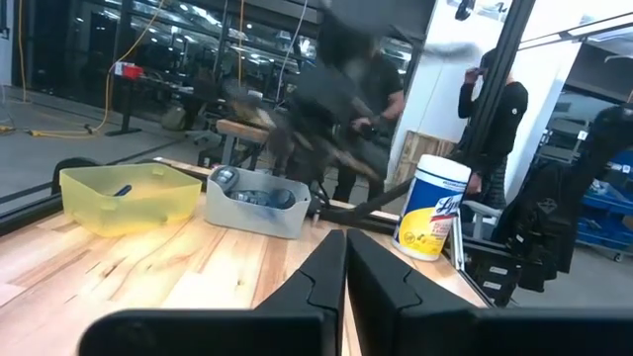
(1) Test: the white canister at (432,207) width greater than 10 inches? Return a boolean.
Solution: False
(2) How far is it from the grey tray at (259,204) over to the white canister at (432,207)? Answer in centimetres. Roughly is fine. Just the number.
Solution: 36
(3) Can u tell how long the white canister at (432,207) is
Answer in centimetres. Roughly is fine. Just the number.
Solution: 22
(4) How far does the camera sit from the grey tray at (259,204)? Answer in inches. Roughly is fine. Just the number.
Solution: 25
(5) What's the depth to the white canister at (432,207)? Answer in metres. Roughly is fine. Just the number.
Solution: 0.66
